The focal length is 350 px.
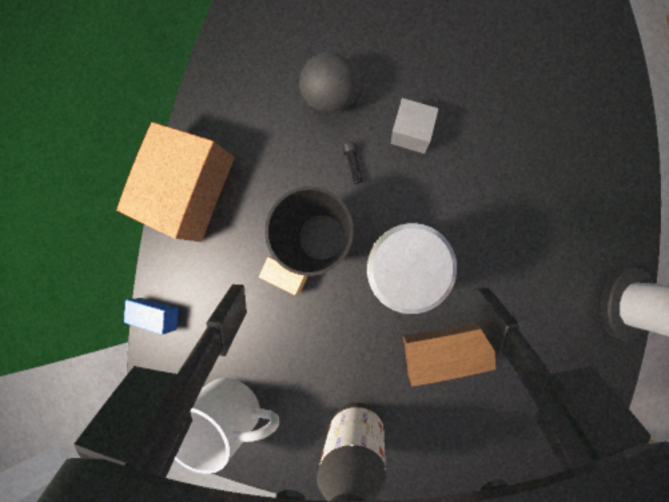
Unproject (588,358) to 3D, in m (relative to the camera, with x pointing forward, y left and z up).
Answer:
(0.340, -0.308, -0.137)

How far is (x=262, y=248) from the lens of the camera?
0.38 m

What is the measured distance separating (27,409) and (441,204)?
250.2 centimetres

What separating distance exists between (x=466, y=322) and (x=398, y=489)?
22.3 cm

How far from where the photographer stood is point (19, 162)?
15.56 inches

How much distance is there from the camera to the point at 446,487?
0.35 meters

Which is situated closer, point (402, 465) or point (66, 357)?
point (402, 465)

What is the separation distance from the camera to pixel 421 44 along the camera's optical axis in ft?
1.22

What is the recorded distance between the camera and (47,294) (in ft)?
1.66

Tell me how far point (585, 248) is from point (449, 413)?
248mm

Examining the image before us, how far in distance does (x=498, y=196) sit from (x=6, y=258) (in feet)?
2.39

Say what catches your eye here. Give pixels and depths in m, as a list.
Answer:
- block (282, 277): 0.356 m
- cube (414, 126): 0.332 m
- can (411, 269): 0.247 m
- bolt (353, 163): 0.364 m
- cup (309, 231): 0.375 m
- mug (230, 418): 0.307 m

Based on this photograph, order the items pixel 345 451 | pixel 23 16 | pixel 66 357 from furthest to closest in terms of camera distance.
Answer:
pixel 66 357
pixel 23 16
pixel 345 451

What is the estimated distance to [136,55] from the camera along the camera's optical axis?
1.981 feet

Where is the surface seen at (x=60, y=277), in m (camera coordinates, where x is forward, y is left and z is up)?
(0.540, 0.530, -0.061)

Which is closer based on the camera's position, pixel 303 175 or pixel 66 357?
pixel 303 175

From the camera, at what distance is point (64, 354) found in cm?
56.2

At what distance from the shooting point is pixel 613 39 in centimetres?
34.1
